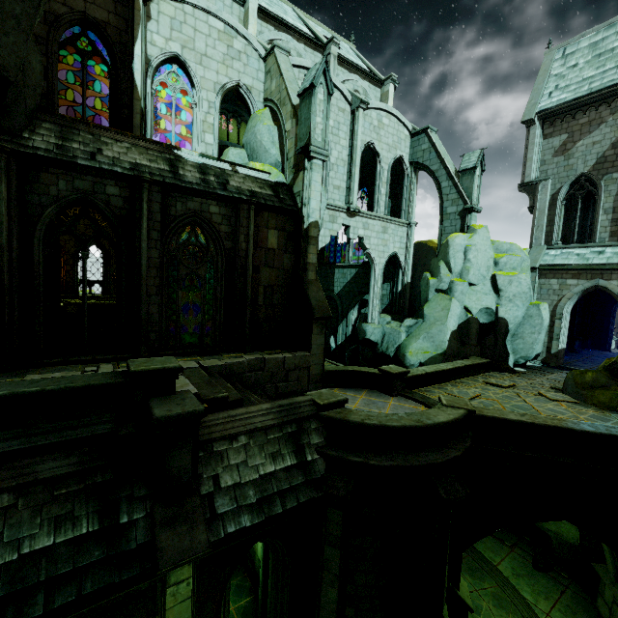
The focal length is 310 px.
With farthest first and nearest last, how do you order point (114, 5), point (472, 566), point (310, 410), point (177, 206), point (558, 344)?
1. point (558, 344)
2. point (472, 566)
3. point (114, 5)
4. point (177, 206)
5. point (310, 410)

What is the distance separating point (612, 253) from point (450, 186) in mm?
9513

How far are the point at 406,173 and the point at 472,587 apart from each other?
23.4 meters

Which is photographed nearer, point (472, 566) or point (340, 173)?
point (472, 566)

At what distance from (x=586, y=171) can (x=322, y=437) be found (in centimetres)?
2236

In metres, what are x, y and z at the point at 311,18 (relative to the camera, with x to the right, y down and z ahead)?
(0.20, -24.06, 25.62)

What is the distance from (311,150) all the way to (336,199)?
7.23 m

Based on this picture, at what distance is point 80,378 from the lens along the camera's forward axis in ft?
19.6

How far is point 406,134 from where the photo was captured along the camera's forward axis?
72.2 feet

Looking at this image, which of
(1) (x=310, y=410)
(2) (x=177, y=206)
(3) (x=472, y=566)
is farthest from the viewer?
(3) (x=472, y=566)

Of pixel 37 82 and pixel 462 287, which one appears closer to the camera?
pixel 37 82

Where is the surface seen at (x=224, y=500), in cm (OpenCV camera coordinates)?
(-175, 396, 639)

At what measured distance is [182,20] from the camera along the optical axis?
43.7 ft

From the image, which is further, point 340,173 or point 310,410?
point 340,173

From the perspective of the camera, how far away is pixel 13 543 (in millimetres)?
4742

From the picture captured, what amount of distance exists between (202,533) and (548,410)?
485 inches

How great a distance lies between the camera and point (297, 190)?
512 inches

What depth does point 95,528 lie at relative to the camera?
5.25 metres

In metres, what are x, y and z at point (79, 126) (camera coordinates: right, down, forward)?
(-7.07, -5.61, 9.53)

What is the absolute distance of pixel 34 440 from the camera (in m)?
5.32

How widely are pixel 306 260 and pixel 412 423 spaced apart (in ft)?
24.1

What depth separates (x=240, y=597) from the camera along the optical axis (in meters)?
9.56

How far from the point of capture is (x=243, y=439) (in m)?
7.18
